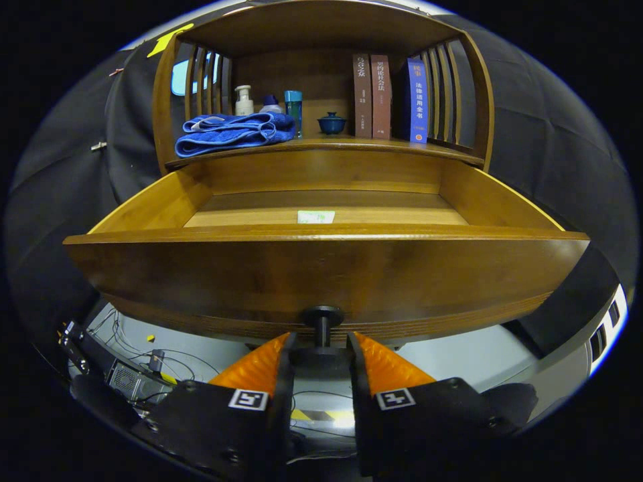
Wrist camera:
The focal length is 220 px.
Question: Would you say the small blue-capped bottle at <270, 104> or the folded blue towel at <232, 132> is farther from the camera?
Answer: small blue-capped bottle

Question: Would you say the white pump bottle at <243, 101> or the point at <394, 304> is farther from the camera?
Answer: white pump bottle at <243, 101>

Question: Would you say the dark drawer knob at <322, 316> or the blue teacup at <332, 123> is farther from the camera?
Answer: blue teacup

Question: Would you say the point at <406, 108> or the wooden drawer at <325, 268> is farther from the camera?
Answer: point at <406, 108>

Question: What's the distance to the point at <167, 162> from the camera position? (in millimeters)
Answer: 269

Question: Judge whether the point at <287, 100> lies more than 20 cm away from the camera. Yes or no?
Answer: Yes

